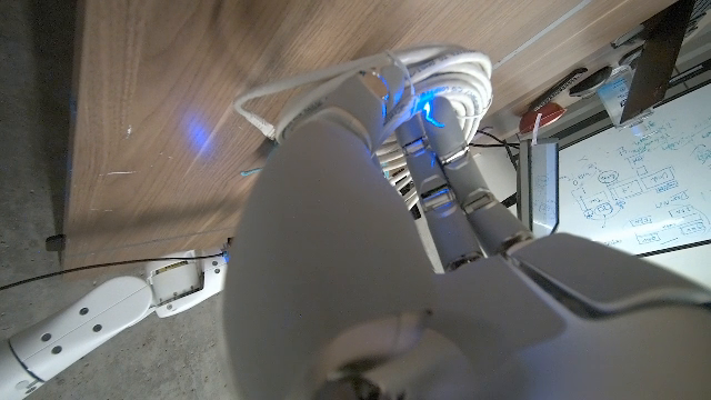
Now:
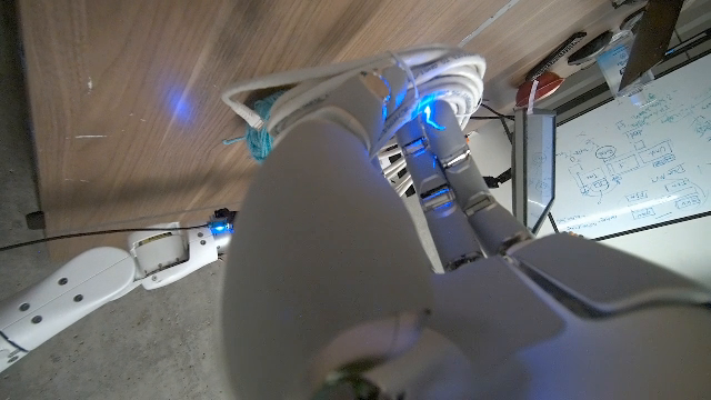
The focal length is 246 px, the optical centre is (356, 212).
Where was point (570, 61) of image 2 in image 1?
[571, 93]
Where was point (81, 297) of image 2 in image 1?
[100, 327]
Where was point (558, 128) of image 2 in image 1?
[560, 152]
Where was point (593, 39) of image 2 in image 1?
[593, 73]
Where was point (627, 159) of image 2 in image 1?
[630, 184]
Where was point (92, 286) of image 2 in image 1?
[111, 315]
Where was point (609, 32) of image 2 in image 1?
[608, 67]
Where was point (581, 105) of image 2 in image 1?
[582, 130]
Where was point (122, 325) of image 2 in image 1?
[128, 346]
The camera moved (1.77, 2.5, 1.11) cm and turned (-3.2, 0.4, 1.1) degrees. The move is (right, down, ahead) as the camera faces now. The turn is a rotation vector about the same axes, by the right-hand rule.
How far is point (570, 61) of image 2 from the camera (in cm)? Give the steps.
Same point in image 1: (571, 93)
Lens distortion: small, but non-square pixels can throw off triangulation
Depth by eye ≈ 84.6 cm
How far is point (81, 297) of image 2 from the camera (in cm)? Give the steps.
Same point in image 1: (100, 327)
Lens distortion: small, but non-square pixels can throw off triangulation
Depth by eye ≈ 30.4 cm
